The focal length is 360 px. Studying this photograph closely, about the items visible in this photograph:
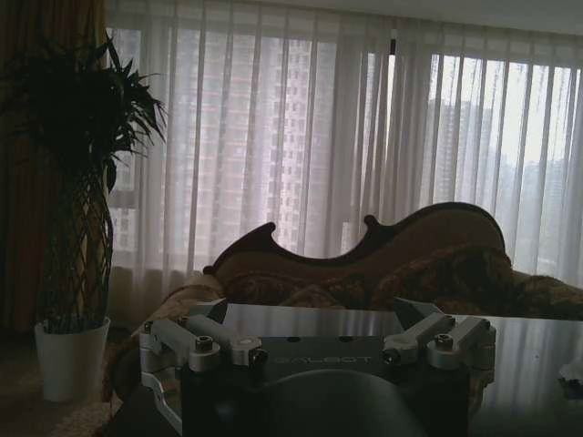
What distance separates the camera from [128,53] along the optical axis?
94.53 inches

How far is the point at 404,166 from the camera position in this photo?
2.605 metres

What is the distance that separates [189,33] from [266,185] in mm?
1150

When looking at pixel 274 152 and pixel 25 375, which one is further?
pixel 274 152

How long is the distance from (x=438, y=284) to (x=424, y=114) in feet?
4.655

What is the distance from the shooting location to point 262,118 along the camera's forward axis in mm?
2485

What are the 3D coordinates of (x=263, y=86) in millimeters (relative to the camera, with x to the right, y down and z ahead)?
(-199, -943, 2474)

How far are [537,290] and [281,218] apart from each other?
5.073 feet

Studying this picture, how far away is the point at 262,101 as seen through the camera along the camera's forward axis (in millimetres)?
2479

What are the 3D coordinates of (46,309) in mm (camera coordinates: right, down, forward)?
(-1217, 430, 1765)

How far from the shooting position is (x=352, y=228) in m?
2.585

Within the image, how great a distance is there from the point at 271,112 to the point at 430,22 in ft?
4.347

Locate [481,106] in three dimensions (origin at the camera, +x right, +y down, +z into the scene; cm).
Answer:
(139.3, -86.6, 262.7)

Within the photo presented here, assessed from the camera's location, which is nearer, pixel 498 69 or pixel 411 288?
pixel 411 288

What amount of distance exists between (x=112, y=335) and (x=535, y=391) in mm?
2561

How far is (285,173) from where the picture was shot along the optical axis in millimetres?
2521

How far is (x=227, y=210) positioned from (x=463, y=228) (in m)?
1.495

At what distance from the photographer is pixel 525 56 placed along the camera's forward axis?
262.1 cm

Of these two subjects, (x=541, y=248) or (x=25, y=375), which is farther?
(x=541, y=248)

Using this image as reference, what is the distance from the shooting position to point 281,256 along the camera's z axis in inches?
76.27

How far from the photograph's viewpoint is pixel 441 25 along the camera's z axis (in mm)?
2570
